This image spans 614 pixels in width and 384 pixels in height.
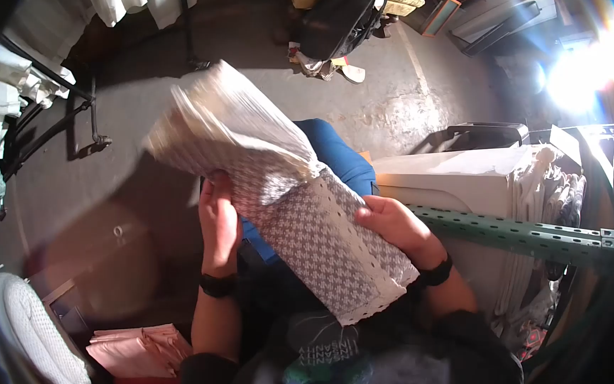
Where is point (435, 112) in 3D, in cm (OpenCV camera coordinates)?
(121.8, -72.5, 170.0)

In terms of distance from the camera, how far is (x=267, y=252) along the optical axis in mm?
403

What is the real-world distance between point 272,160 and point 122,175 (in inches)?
48.49

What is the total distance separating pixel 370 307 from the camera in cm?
28.0

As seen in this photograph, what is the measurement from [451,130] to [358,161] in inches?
69.17

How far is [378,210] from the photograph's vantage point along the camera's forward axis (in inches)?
12.51

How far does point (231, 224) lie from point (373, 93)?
1.433m

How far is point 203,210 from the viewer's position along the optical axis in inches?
11.73

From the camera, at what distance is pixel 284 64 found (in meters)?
1.152

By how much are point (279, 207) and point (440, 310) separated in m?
0.352

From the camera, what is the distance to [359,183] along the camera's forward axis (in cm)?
46.4

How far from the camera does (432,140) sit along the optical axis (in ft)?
5.471

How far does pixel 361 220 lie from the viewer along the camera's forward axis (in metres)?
0.307

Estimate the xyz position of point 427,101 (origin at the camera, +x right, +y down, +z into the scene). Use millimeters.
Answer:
(1112, -812, 1653)

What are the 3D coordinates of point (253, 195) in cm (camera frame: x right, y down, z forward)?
(-8.1, 0.5, 32.1)

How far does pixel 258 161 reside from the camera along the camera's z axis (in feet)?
0.911
